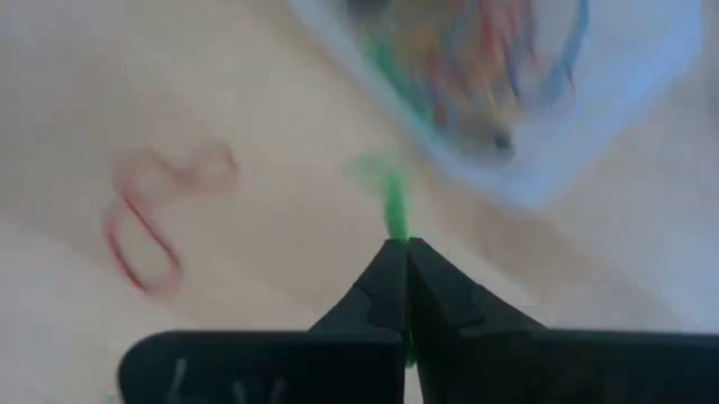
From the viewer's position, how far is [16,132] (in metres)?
0.22

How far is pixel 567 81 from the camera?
25.7 centimetres

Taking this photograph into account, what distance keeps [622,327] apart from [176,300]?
0.32 meters

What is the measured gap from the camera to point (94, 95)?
0.22 metres

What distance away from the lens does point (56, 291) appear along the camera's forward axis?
0.23 meters

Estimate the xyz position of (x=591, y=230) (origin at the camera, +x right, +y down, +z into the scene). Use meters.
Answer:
(0.172, 0.021, 0.266)

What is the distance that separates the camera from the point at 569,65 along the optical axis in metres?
0.26

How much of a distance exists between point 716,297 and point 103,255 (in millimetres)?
443

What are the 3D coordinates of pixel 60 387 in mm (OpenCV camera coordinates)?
(-188, 117, 228)

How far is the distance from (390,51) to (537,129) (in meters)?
0.12

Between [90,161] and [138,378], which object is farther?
[90,161]

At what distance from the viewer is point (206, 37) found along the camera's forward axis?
227 mm

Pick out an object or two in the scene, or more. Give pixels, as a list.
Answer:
- green rubber band (393, 208)

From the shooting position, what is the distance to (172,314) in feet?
0.77

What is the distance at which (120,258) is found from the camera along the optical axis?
0.750 ft

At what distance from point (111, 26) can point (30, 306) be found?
0.18 meters

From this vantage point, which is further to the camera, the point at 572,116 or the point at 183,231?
the point at 572,116

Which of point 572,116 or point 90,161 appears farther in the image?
point 572,116
